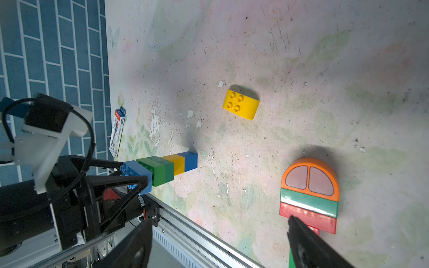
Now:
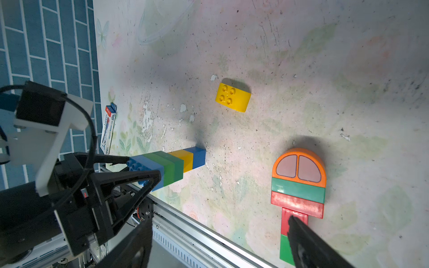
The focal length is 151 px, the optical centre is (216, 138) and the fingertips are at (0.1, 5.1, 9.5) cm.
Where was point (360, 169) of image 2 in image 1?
[376, 182]
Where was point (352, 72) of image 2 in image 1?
[368, 81]
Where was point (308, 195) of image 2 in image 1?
[319, 209]
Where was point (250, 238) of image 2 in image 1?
[257, 249]
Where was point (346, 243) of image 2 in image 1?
[361, 260]
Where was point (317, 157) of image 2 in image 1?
[329, 168]
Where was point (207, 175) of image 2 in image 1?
[213, 181]
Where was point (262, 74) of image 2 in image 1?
[271, 81]
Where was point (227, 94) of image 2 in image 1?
[235, 101]
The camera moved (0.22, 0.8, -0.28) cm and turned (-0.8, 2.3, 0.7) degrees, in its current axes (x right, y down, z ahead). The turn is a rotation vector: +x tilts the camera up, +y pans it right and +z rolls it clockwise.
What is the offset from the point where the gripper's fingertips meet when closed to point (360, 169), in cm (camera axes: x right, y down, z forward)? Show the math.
Same point in image 1: (376, 182)
Lens distortion: small
Corrected for the turn = (376, 182) rotated by (0.8, -2.3, -0.7) degrees = (364, 176)
Disparity in y = 176 − 169 = 7 px, too small to triangulate
Depth by eye ≈ 18.2 cm
Right of the camera ≈ 17.3 cm
Down from the camera ≈ 3.4 cm
Offset = (right, down, depth) − fingertips = (17.3, 3.4, 18.2) − (0.1, 5.1, 9.5) = (17.2, -1.7, 8.7) cm
Between the fingers? no
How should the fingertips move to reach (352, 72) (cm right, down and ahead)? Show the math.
Same point in image 1: (368, 81)
Lens distortion: small
Corrected for the turn = (368, 81) rotated by (0.8, -2.3, -0.7) degrees = (356, 79)
Disparity in y = 79 − 72 = 7 px, too small to triangulate
Depth by eye ≈ 17.9 cm
Right of the camera ≈ 16.1 cm
Down from the camera ≈ -7.3 cm
Offset = (right, down, depth) − fingertips = (16.1, -7.3, 17.9) − (0.1, 5.1, 9.5) = (16.0, -12.4, 8.4) cm
Between the fingers? no
